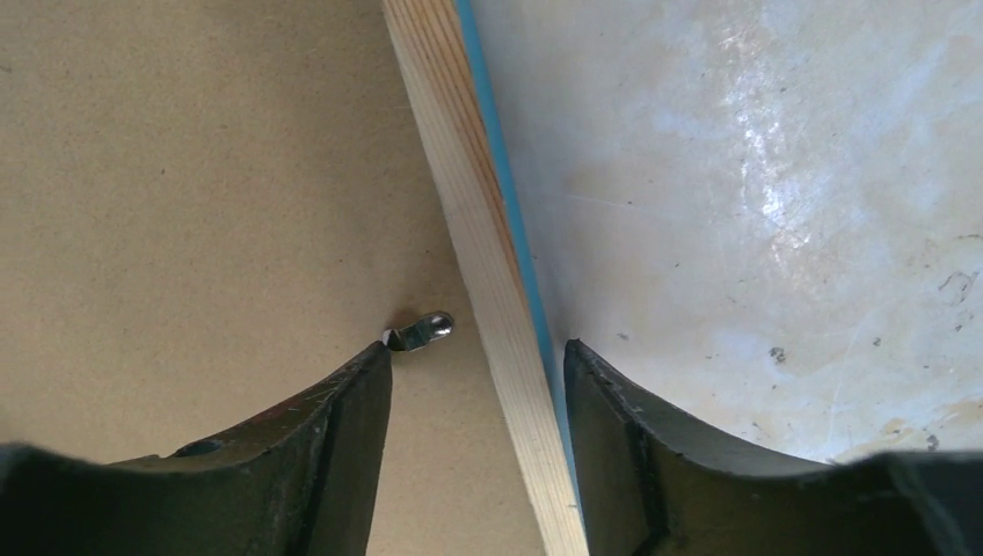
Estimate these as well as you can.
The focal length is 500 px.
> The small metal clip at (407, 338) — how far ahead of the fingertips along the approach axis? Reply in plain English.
Projected onto the approach axis, the distance from the fingertips to the small metal clip at (407, 338) comes to 7 millimeters.
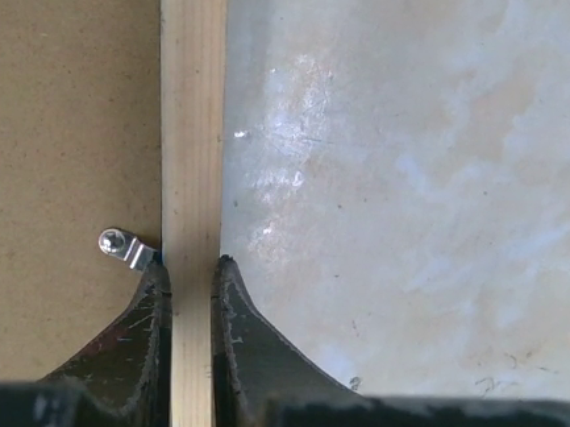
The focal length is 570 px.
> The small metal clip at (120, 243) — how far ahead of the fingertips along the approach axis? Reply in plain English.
Projected onto the approach axis, the distance from the fingertips to the small metal clip at (120, 243) comes to 10 millimeters.
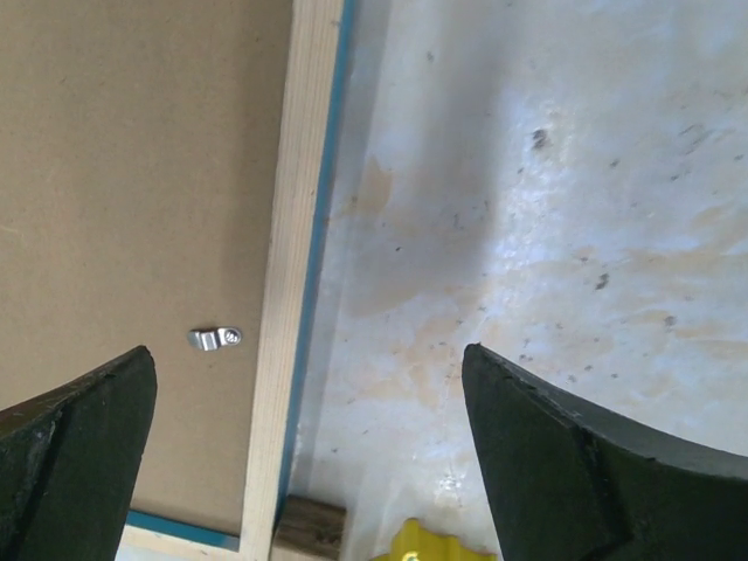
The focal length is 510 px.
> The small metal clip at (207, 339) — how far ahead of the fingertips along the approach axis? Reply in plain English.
Projected onto the approach axis, the distance from the fingertips to the small metal clip at (207, 339) comes to 37 millimeters.
